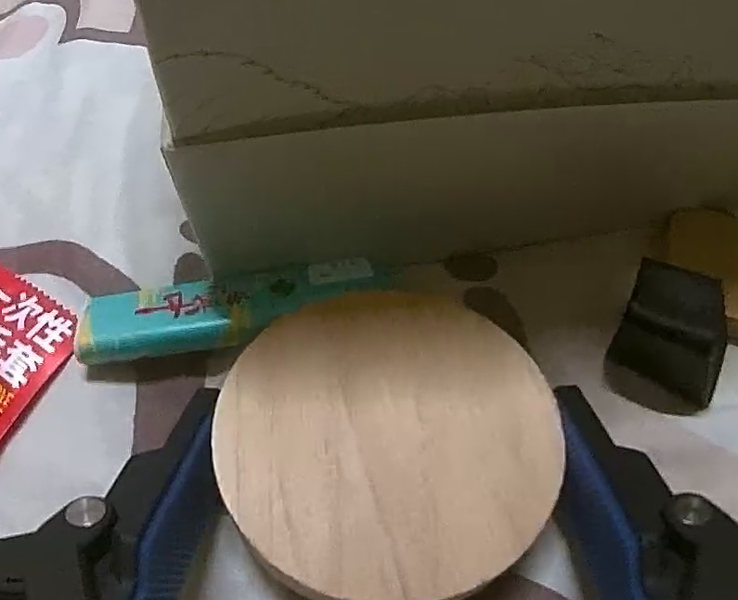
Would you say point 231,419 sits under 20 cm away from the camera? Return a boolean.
True
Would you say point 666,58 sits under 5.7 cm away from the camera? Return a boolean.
False
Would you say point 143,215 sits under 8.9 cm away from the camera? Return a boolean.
False
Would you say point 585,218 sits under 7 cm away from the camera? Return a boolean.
False
